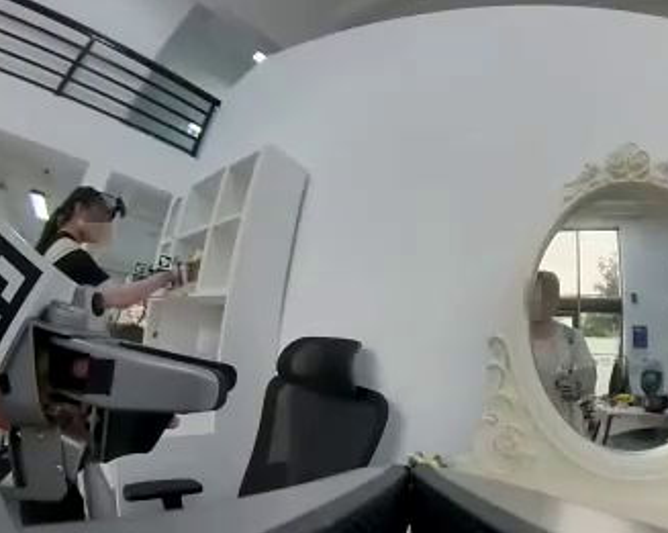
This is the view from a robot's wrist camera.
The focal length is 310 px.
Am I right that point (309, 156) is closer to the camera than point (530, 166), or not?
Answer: No
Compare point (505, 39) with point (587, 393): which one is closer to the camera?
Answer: Point (587, 393)
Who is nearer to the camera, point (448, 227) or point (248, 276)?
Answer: Point (448, 227)
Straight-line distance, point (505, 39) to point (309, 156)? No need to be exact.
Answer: 102 cm
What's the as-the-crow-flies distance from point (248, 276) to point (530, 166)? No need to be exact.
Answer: 104 cm
